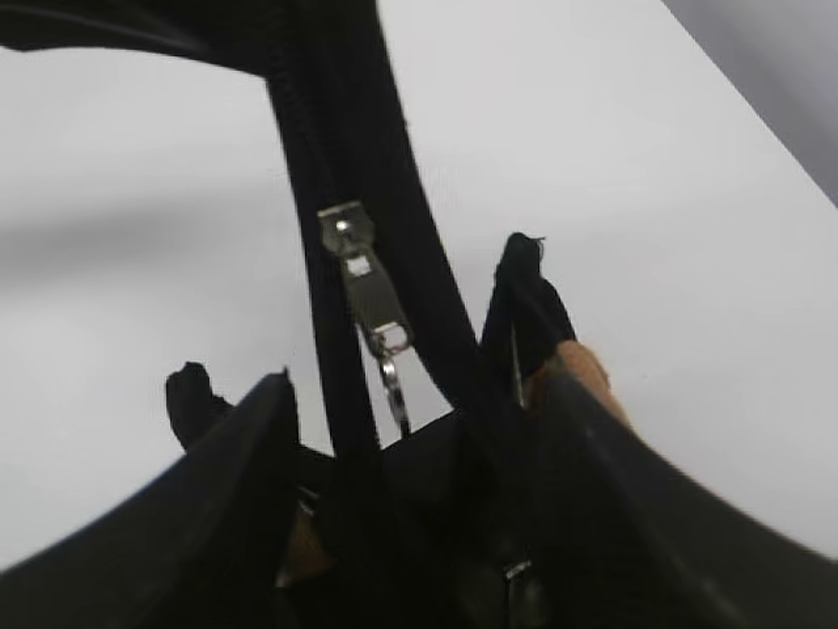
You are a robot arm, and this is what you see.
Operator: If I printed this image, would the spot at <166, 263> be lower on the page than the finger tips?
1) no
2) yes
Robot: 1)
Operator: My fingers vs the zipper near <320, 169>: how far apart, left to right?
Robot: 0.7 inches left
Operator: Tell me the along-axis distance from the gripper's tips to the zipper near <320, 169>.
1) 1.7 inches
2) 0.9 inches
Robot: 2)
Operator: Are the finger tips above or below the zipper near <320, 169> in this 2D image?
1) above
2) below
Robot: 2)
